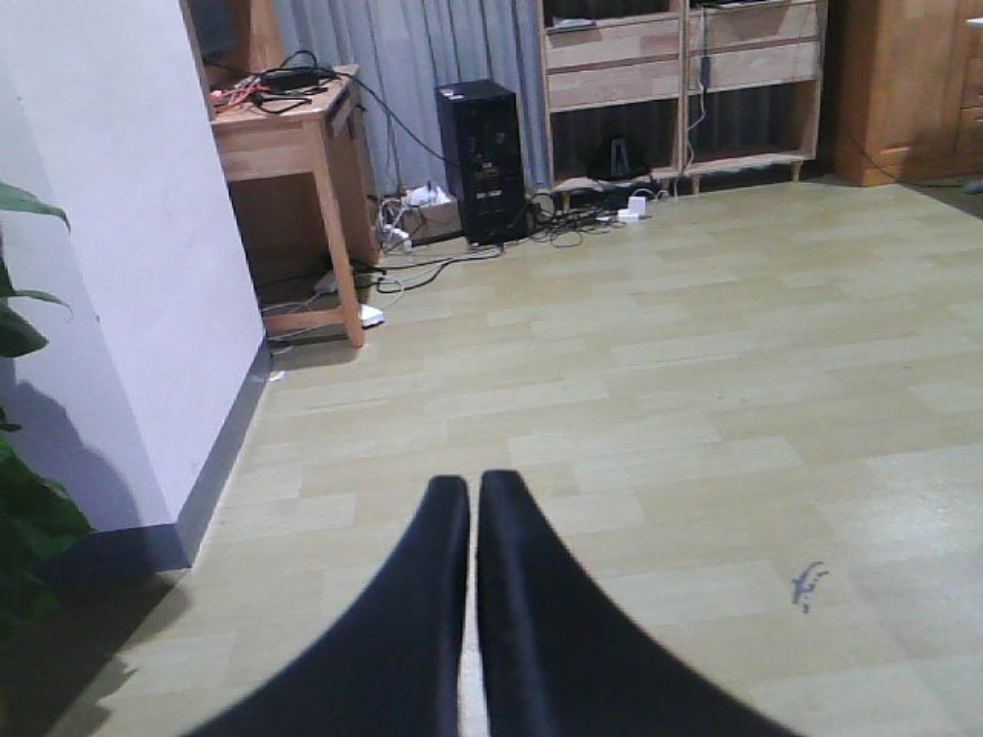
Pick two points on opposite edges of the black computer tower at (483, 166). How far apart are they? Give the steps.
Real span ≈ 64.3 cm
Edges: (473, 82), (493, 241)
Apparent span = √((493 − 473)² + (241 − 82)²) = 160 px
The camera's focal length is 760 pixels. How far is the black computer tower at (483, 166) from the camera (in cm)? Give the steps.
Distance from the camera = focal length × real span / apparent span = 760 × 64.3 / 160 = 305.4 cm
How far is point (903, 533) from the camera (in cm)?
139.0
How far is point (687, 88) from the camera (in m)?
3.22
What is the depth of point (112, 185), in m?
1.41
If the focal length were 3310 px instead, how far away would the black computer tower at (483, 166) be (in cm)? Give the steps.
Distance from the camera = focal length × real span / apparent span = 3310 × 64.3 / 160 = 1330.2 cm
